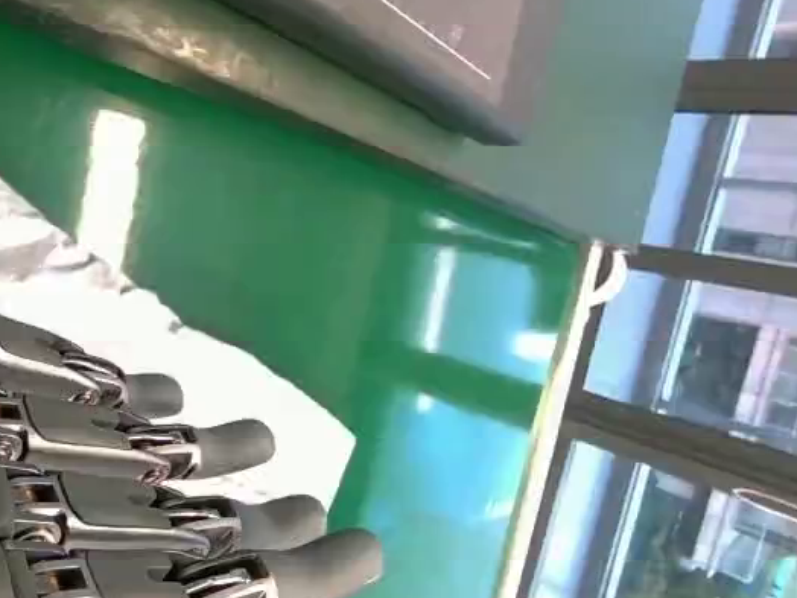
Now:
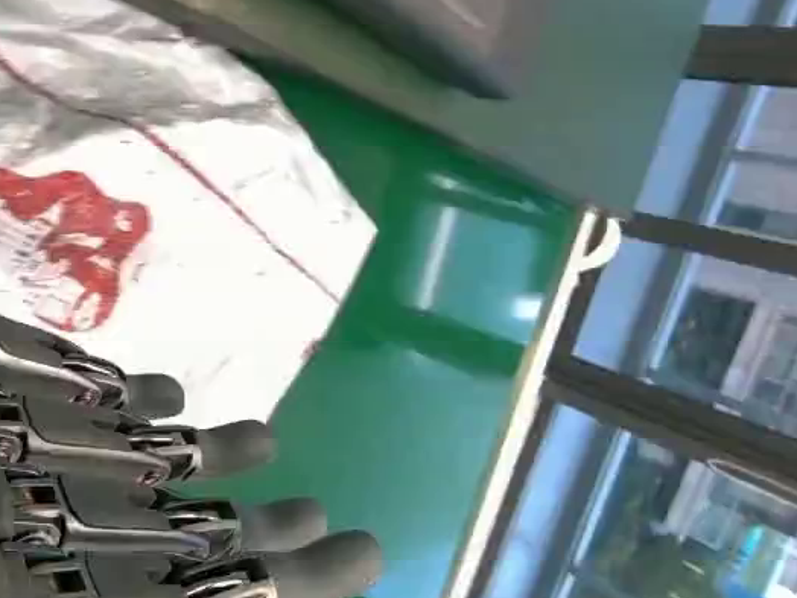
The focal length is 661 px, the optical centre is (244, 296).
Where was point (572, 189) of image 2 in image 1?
[576, 225]
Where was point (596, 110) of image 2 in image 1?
[596, 149]
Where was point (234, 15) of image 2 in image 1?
[255, 84]
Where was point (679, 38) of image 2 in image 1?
[667, 77]
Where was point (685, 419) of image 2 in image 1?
[702, 448]
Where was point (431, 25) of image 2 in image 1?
[442, 79]
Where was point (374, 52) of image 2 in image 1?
[387, 107]
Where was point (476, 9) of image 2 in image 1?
[483, 62]
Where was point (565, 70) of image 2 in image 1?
[563, 113]
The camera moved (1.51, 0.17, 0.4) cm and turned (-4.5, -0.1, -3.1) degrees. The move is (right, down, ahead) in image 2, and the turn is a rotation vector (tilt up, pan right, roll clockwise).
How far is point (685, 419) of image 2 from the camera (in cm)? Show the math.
In image 1: (702, 448)
Lens distortion: small
Without the rotation = (702, 448) rotated by (4.5, 0.1, 3.1) degrees = (689, 418)
Parallax in x = 689 − 685 = 4 px, too small to triangulate
Depth by eye ≈ 222.9 cm
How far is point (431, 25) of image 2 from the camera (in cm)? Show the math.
In image 1: (442, 79)
Lens distortion: small
Without the rotation = (442, 79) rotated by (4.5, 0.1, 3.1) degrees = (462, 31)
Parallax in x = 462 − 431 = 31 px
Pixels from centre = 462 − 244 = 218 px
Depth = (focal length × move right − pixels from centre × move ahead) ÷ parallax = (661 × 1.51 − 218 × 0.4) ÷ 31 = (998.11 − 87.2) ÷ 31 = 910.91 ÷ 31 = 29.4 cm
